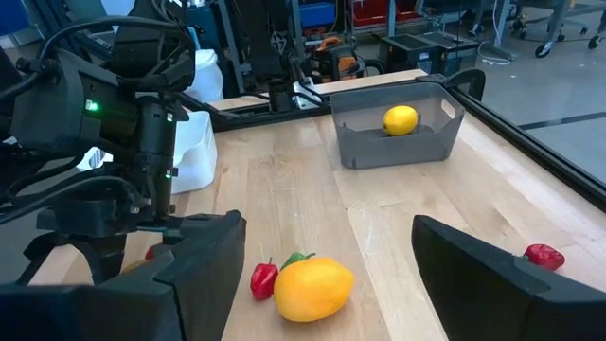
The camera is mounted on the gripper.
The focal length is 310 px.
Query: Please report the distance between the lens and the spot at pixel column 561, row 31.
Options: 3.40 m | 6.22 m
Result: 3.40 m
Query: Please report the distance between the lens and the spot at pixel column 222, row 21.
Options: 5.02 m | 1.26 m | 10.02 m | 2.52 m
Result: 2.52 m
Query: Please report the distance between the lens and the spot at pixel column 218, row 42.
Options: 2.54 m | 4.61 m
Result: 2.54 m
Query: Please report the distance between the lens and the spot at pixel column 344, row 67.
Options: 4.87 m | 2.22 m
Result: 2.22 m
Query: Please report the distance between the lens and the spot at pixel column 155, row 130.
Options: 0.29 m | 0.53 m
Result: 0.29 m
